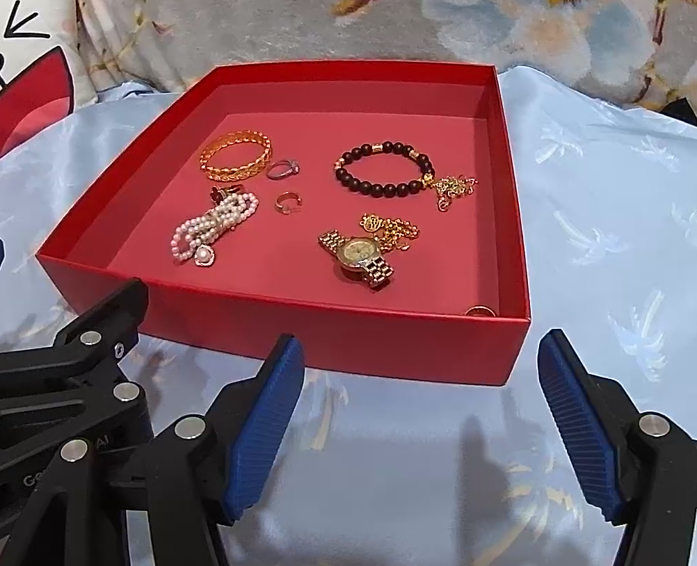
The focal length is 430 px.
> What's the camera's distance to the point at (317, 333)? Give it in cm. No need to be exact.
around 17 cm
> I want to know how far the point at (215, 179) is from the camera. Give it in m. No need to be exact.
around 0.30 m
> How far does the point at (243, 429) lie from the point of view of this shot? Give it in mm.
around 82 mm
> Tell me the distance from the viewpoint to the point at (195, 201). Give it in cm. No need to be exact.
around 29 cm
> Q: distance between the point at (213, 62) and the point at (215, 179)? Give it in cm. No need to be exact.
around 26 cm
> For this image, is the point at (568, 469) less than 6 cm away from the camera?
no
